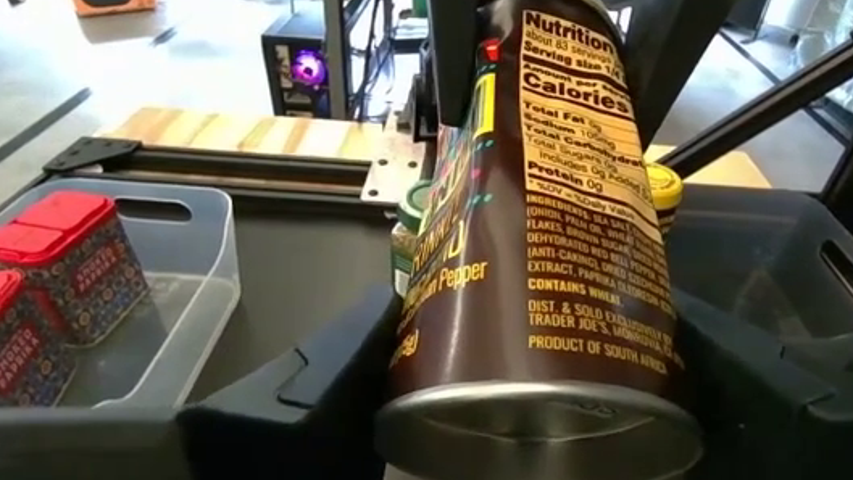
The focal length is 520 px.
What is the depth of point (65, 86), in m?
2.580
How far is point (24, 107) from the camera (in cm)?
236.9
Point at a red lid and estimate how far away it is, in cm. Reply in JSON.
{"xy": [33, 240], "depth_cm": 30.5}
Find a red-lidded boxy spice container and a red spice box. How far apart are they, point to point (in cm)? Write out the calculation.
Red-lidded boxy spice container: pixel (10, 358), depth ≈ 27.9 cm
Red spice box: pixel (65, 244), depth ≈ 31.1 cm
Difference across the image ≈ 6.0 cm
Depth difference = 31.1 - 27.9 = 3.2 cm
Total distance = √(difference across the image² + depth difference²) = √(6.0² + 3.2²) = 6.8 cm
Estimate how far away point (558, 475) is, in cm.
9.6
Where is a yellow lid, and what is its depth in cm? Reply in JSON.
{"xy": [666, 184], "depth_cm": 35.3}
